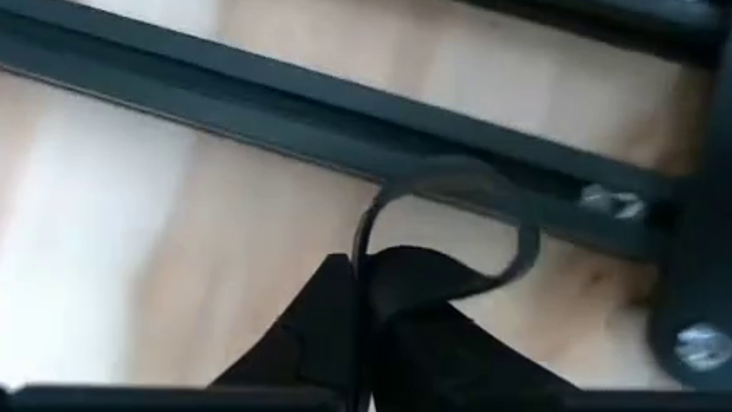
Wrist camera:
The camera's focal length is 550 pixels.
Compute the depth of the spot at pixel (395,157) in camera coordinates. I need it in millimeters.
132 mm
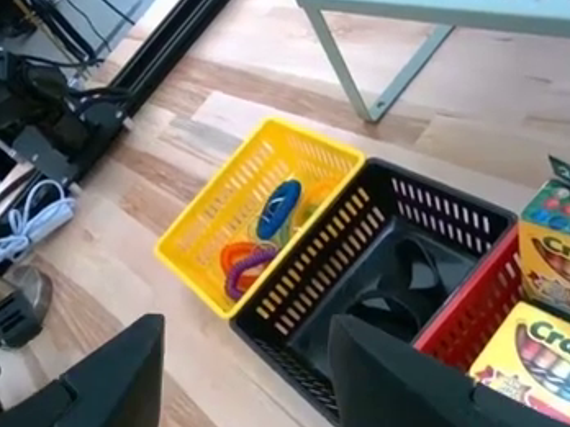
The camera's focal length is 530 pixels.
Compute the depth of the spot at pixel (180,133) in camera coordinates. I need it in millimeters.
612 mm
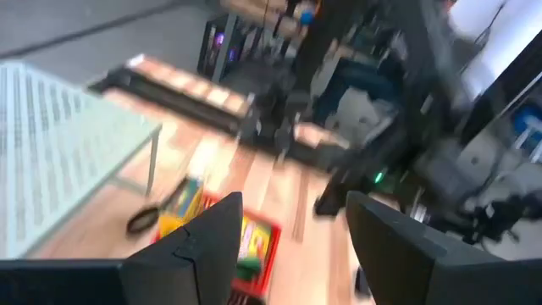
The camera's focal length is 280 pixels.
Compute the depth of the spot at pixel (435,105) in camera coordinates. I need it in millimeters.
316 mm
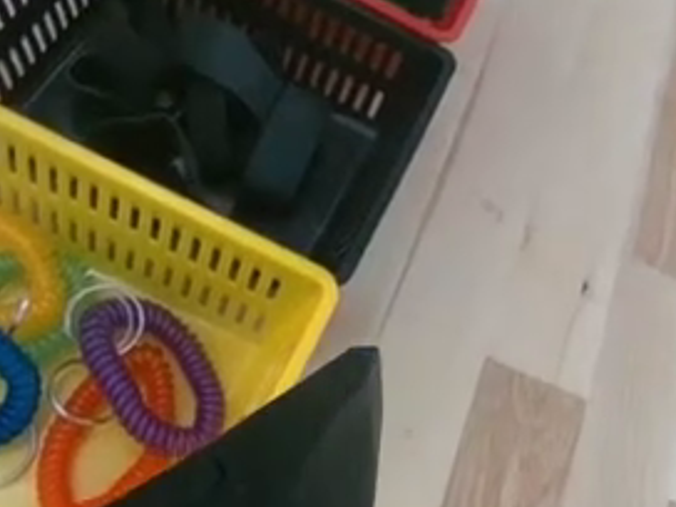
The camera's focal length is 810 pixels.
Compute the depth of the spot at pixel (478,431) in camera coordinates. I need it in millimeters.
309 mm
